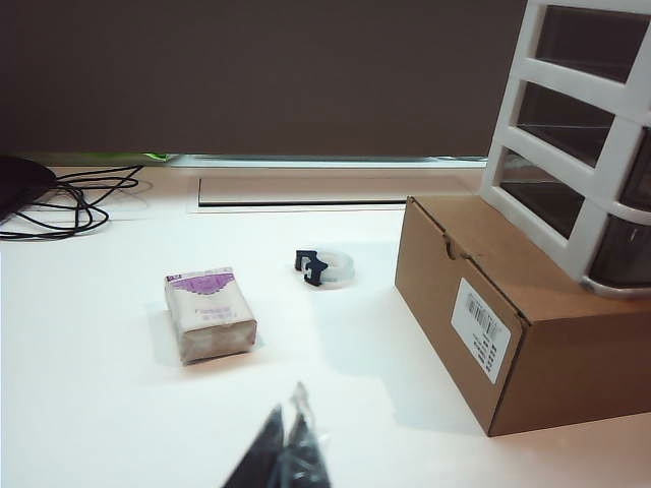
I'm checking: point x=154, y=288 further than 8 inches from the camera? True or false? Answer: True.
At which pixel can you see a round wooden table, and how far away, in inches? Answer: Not in view.
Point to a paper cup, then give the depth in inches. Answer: Not found.
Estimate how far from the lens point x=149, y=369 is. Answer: 12.5 inches.
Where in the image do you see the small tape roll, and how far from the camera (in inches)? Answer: x=326, y=266, 16.5 inches
